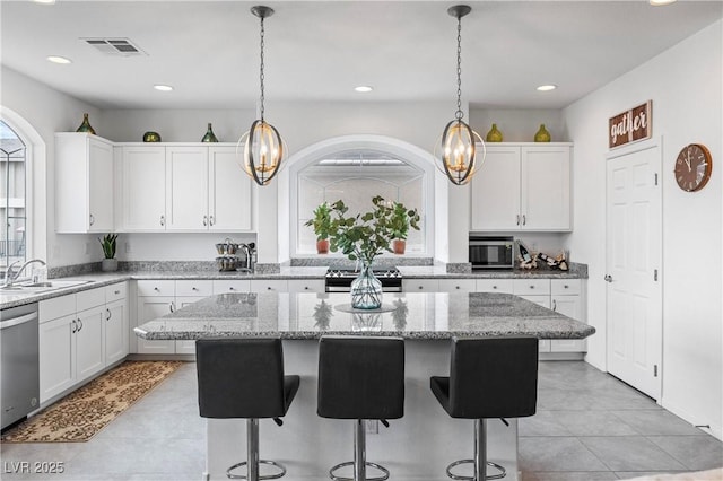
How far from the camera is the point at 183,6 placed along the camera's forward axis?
3057 mm

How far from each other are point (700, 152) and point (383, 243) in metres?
2.34

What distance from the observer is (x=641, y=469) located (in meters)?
2.97

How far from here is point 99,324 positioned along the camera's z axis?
4.62m

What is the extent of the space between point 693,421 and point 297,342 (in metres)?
2.83

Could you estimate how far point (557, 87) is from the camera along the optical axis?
4.87 m

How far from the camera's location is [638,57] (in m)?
4.01

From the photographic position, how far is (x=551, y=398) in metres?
4.20

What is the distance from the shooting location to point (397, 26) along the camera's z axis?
3.39 metres

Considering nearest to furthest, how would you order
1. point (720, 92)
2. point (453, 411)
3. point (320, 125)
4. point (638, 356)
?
1. point (453, 411)
2. point (720, 92)
3. point (638, 356)
4. point (320, 125)

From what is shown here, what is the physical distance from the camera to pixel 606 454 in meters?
3.15

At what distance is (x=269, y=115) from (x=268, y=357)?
147 inches

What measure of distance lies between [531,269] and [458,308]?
303 cm

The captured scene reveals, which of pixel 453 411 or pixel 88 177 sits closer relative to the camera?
pixel 453 411

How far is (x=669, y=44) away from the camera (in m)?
3.75

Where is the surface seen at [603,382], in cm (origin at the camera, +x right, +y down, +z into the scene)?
(215, 126, 461)

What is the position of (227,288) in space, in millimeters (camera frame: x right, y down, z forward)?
(-1344, 482, 5227)

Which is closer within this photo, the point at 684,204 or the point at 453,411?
the point at 453,411

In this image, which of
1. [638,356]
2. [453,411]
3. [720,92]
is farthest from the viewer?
[638,356]

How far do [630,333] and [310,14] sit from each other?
360 cm

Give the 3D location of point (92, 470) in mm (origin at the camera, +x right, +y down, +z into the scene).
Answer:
(-1521, 1298, 2939)

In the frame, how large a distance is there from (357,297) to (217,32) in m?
2.02

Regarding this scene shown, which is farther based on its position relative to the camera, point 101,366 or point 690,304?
point 101,366
